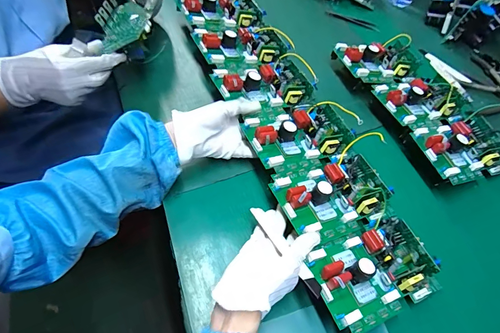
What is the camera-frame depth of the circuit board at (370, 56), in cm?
63.7
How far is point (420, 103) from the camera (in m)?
0.562
